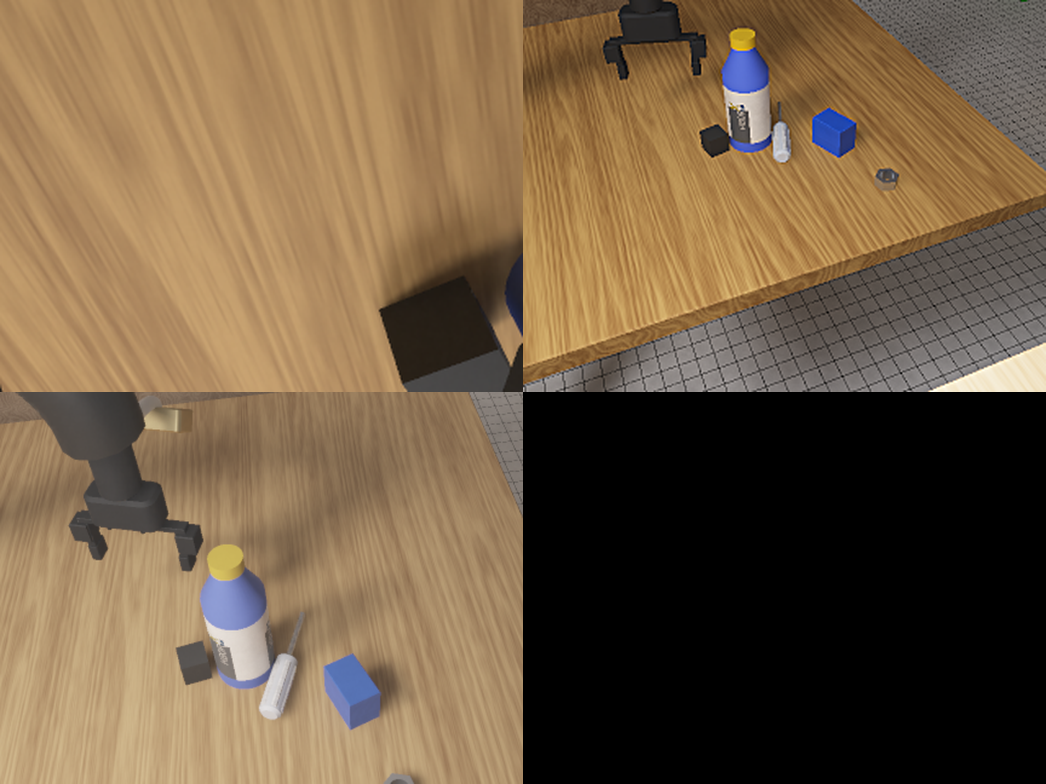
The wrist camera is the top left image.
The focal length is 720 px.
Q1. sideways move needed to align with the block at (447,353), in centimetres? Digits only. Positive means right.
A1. 6.1

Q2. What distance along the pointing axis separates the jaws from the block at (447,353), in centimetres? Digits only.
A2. 5.1

